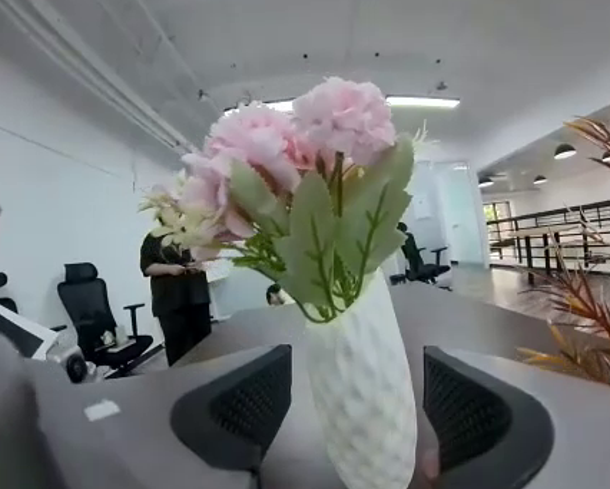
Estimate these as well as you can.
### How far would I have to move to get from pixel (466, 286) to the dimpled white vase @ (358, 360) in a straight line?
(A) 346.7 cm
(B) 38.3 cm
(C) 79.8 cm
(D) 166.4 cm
A

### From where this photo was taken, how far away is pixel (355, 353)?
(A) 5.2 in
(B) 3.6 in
A

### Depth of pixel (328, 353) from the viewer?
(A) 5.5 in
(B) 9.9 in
A

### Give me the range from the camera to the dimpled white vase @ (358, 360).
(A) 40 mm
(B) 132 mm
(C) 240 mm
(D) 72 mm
B

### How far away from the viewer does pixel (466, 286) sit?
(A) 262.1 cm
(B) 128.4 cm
A

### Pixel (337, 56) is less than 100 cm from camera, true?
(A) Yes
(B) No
B

